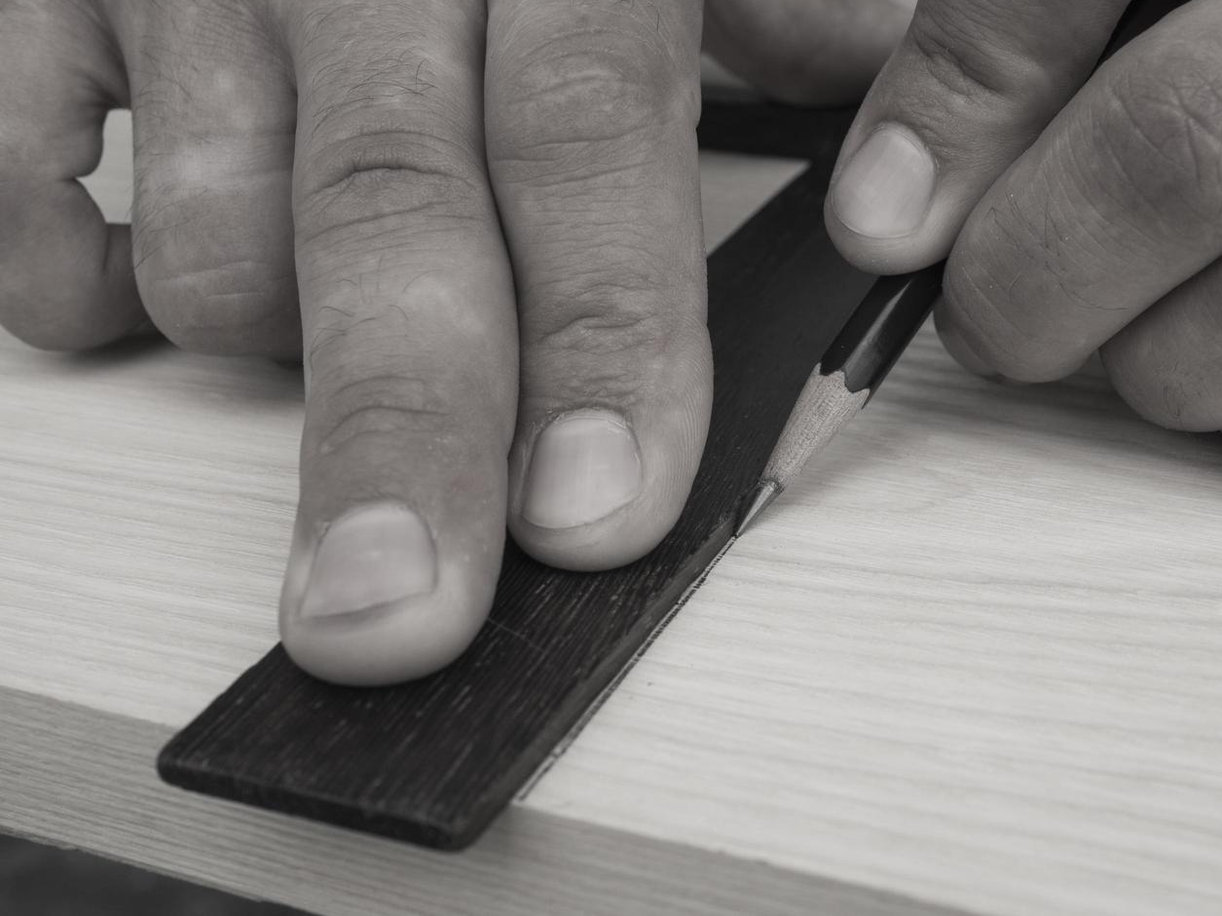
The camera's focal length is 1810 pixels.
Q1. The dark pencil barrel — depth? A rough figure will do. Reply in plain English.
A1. Roughly 20 cm.

